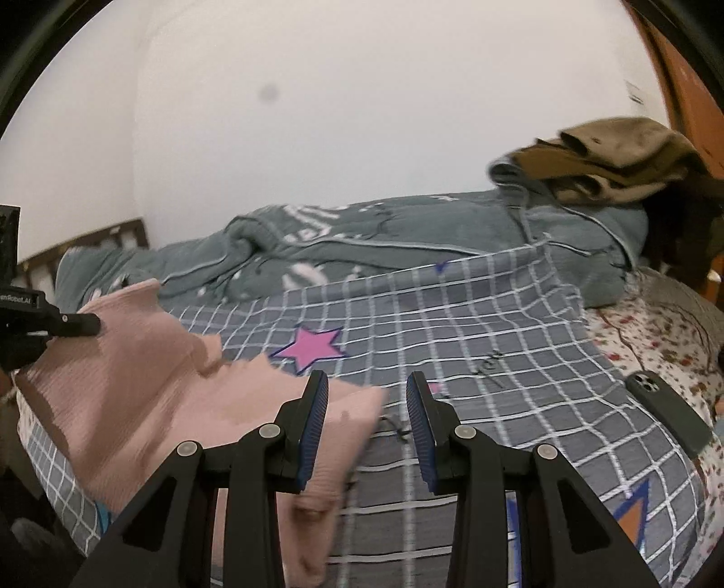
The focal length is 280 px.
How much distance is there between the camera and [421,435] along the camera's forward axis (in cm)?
8.9

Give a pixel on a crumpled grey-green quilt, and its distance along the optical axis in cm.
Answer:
(362, 244), 52.6 cm

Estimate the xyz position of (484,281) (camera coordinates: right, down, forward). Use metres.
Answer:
(0.193, -0.045, 0.434)

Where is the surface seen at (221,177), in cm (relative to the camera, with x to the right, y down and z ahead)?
(-55.5, -49.7, 87.1)

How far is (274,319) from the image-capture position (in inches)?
19.49

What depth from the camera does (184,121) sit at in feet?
2.549

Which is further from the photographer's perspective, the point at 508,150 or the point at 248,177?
the point at 248,177

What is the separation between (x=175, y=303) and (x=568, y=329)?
2.577 feet

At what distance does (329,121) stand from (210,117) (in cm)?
50.9

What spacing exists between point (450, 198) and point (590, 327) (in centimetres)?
51.9

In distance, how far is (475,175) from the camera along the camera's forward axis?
747mm

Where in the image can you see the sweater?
(150, 389)

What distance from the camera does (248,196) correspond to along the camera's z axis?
0.892 metres

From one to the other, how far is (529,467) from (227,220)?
1.126 metres

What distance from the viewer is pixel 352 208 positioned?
2.215 feet

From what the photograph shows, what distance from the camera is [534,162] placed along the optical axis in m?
0.385

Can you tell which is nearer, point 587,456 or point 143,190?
point 587,456

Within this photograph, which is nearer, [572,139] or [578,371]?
[578,371]

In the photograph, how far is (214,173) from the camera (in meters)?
0.867

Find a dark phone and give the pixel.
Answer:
(670, 416)
